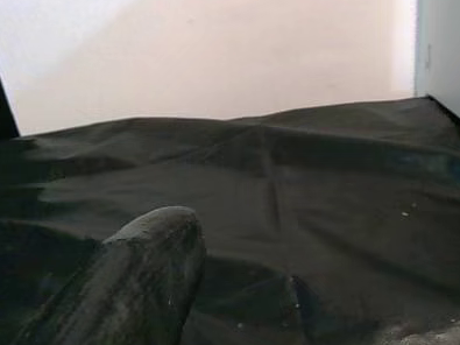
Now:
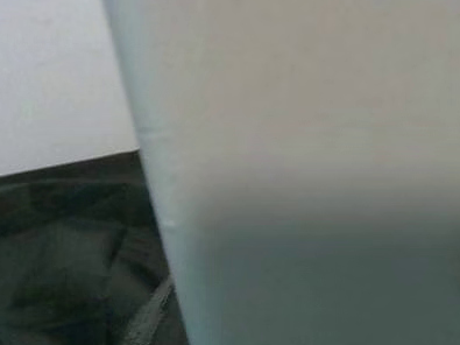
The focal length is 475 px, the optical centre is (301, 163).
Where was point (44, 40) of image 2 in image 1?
[198, 25]
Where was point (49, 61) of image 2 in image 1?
[199, 44]
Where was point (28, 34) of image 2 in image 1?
[186, 19]
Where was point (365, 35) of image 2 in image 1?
out of view
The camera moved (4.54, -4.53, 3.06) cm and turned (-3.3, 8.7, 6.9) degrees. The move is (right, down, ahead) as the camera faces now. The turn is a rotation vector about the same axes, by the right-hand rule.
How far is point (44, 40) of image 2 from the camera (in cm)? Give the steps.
Same point in image 1: (198, 25)
Lens distortion: small
Without the rotation = (198, 25) rotated by (3.3, -8.7, -6.9) degrees = (98, 6)
Parallax in x = 98 − 44 = 54 px
Pixels from centre = 98 − 301 = -203 px
Depth = (focal length × move right − pixels from centre × move ahead) / parallax = (475 × 4.54 − (-203) × 3.06) / 54 = (2156.5 − (-621.18)) / 54 = 2777.68 / 54 = 51.4 cm
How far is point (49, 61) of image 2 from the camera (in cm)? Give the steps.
Same point in image 1: (199, 44)
Lens distortion: small
Without the rotation = (199, 44) rotated by (3.3, -8.7, -6.9) degrees = (102, 26)
Parallax in x = 102 − 49 = 53 px
Pixels from centre = 102 − 301 = -199 px
Depth = (focal length × move right − pixels from centre × move ahead) / parallax = (475 × 4.54 − (-199) × 3.06) / 53 = (2156.5 − (-608.94)) / 53 = 2765.44 / 53 = 52.2 cm
